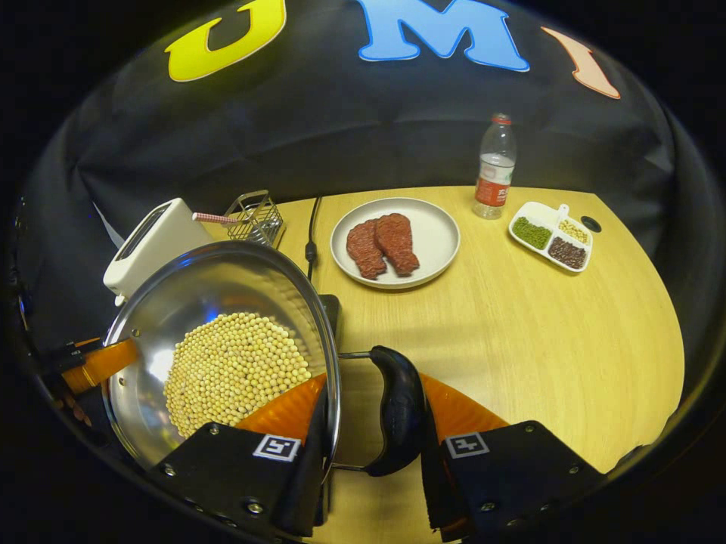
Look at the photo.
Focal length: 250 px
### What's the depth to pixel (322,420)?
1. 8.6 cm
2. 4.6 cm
1. 8.6 cm

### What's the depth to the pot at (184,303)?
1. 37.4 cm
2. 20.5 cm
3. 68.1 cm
2. 20.5 cm

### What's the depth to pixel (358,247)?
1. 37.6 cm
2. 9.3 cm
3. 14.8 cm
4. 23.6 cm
1. 37.6 cm

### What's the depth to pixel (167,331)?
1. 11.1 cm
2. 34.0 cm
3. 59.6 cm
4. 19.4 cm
4. 19.4 cm

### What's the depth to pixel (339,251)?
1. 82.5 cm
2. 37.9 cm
2. 37.9 cm

